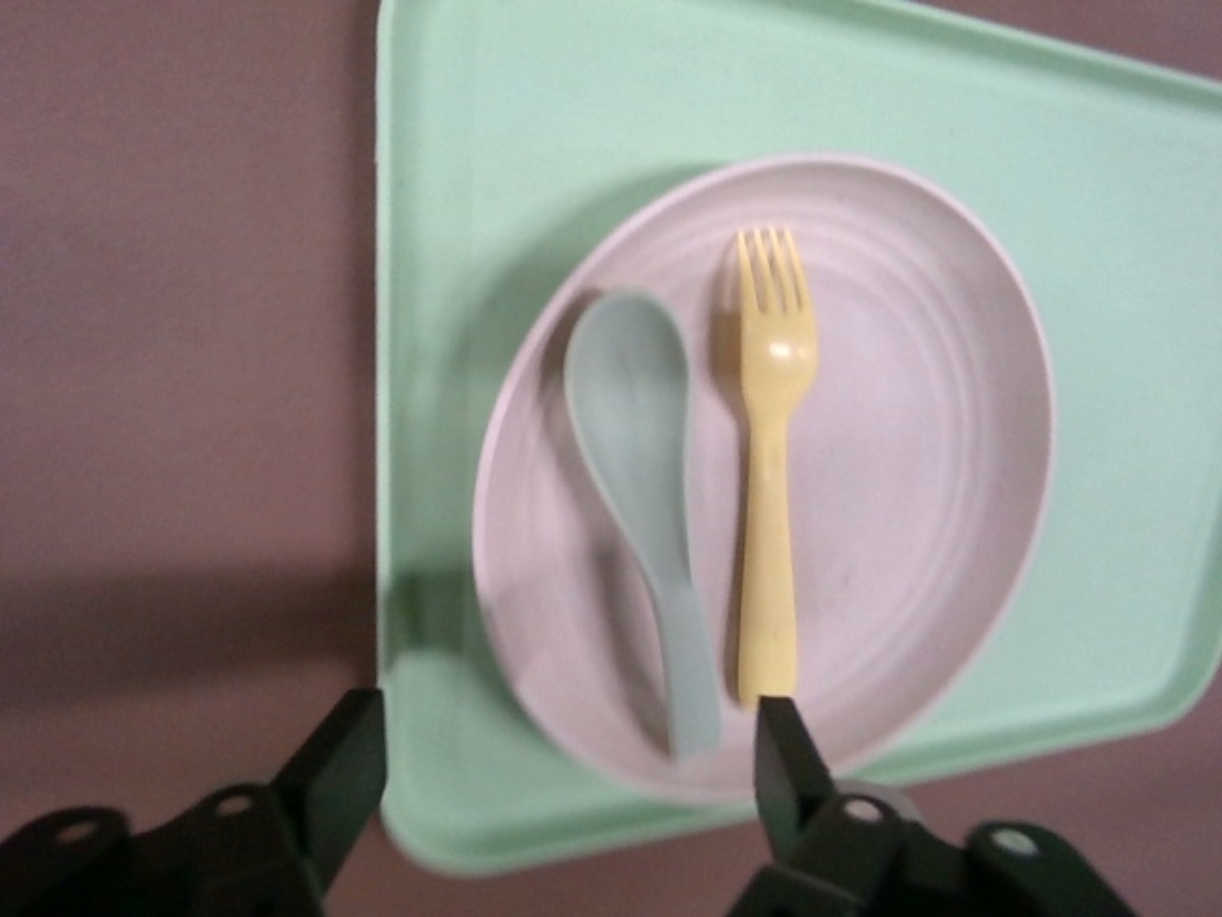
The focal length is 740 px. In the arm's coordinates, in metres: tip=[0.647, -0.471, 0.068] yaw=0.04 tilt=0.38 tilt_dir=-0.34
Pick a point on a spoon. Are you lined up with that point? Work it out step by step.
Spoon: pixel (638, 491)
Where the gripper would land: (520, 653)
Offset right in the image ≈ 0.035 m
Offset up in the image ≈ 0.044 m
Image right, in the arm's axes = (cos(yaw), sin(yaw)) = (cos(0.04), sin(0.04)) = (0.999, 0.040)
Image up, in the arm's axes = (-sin(yaw), cos(yaw)) = (-0.040, 0.999)
Move = offset right × image right + offset up × image up = 0.035 × (0.999, 0.040) + 0.044 × (-0.040, 0.999) = (0.033, 0.045) m
New position = tip + move = (0.647, -0.471) + (0.033, 0.045) = (0.680, -0.426) m
Distance to move = √(0.033² + 0.045²) = 0.056 m
Lined up (within 0.02 m)? 0.056 ≥ 0.02, so no
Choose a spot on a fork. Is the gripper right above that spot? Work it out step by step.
Fork: pixel (768, 497)
Where the gripper would land: (520, 653)
Offset right in the image ≈ 0.078 m
Offset up in the image ≈ 0.036 m
Image right, in the arm's axes = (cos(yaw), sin(yaw)) = (cos(0.04), sin(0.04)) = (0.999, 0.040)
Image up, in the arm's axes = (-sin(yaw), cos(yaw)) = (-0.040, 0.999)
Move = offset right × image right + offset up × image up = 0.078 × (0.999, 0.040) + 0.036 × (-0.040, 0.999) = (0.076, 0.039) m
New position = tip + move = (0.647, -0.471) + (0.076, 0.039) = (0.723, -0.432) m
Distance to move = √(0.076² + 0.039²) = 0.085 m
Lined up (within 0.02 m)? 0.085 ≥ 0.02, so no
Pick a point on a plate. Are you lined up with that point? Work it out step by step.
Plate: pixel (936, 459)
Where the gripper would land: (520, 653)
Offset right in the image ≈ 0.153 m
Offset up in the image ≈ 0.039 m
Image right, in the arm's axes = (cos(yaw), sin(yaw)) = (cos(0.04), sin(0.04)) = (0.999, 0.040)
Image up, in the arm's axes = (-sin(yaw), cos(yaw)) = (-0.040, 0.999)
Move = offset right × image right + offset up × image up = 0.153 × (0.999, 0.040) + 0.039 × (-0.040, 0.999) = (0.151, 0.045) m
New position = tip + move = (0.647, -0.471) + (0.151, 0.045) = (0.798, -0.426) m
Distance to move = √(0.151² + 0.045²) = 0.158 m
Lined up (within 0.02 m)? 0.158 ≥ 0.02, so no
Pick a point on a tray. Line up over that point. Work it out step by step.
Tray: pixel (480, 115)
Where the gripper would land: (520, 653)
Offset right in the image ≈ 0.000 m
Offset up in the image ≈ 0.143 m
Image right, in the arm's axes = (cos(yaw), sin(yaw)) = (cos(0.04), sin(0.04)) = (0.999, 0.040)
Image up, in the arm's axes = (-sin(yaw), cos(yaw)) = (-0.040, 0.999)
Move = offset right × image right + offset up × image up = 0.000 × (0.999, 0.040) + 0.143 × (-0.040, 0.999) = (-0.006, 0.143) m
New position = tip + move = (0.647, -0.471) + (-0.006, 0.143) = (0.641, -0.328) m
Distance to move = √((-0.006)² + 0.143²) = 0.143 m
Lined up before moving (within 0.02 m)? 0.143 ≥ 0.02, so no
